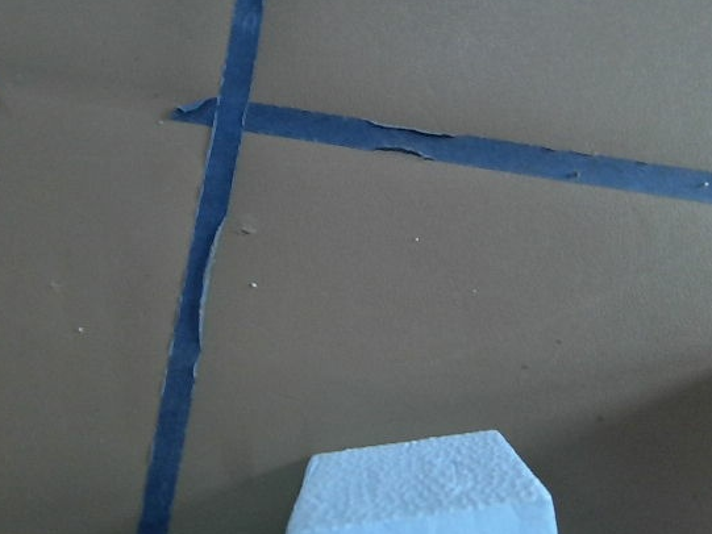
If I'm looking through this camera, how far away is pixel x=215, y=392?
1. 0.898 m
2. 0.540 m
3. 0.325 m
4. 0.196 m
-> 4
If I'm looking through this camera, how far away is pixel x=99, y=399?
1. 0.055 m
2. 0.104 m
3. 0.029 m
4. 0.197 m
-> 4
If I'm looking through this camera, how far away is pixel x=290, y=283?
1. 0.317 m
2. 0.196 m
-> 2
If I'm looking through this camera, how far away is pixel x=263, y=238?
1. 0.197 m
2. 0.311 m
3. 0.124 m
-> 1
